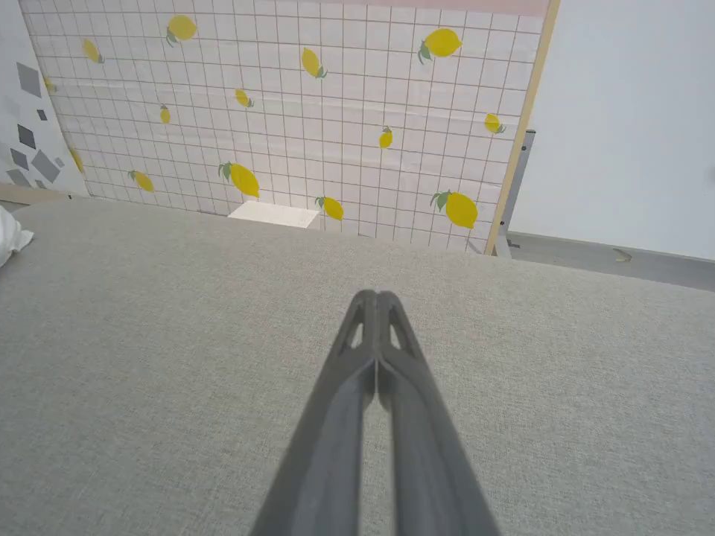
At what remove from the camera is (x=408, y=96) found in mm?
800

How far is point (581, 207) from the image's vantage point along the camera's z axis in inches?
40.32

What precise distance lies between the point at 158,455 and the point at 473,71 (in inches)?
32.46

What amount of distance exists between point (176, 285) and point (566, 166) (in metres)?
1.01

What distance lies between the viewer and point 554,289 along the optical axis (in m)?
0.38

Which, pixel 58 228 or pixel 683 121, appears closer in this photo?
pixel 58 228

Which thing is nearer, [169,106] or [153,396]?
[153,396]

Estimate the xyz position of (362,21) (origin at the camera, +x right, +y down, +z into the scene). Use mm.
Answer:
(11, -511, 746)

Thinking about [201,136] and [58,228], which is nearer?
[58,228]

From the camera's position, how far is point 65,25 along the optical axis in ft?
2.91

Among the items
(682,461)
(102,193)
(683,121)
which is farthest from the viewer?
(102,193)

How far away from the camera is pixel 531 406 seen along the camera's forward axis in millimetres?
252

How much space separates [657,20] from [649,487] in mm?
1005

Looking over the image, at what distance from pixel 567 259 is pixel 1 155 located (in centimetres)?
186.5

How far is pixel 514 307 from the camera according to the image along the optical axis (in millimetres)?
345

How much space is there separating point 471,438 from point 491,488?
1.21 inches

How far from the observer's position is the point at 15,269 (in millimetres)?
370

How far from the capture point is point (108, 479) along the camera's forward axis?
0.671 ft

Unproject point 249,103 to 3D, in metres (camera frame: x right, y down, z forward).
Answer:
(-0.265, -0.403, 0.894)

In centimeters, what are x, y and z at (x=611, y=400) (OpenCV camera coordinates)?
(18.7, 9.8, 26.1)

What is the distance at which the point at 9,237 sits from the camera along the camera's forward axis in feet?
1.27

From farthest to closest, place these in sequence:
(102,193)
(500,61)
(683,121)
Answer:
(102,193) > (683,121) > (500,61)

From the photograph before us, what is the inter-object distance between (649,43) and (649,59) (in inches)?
1.33
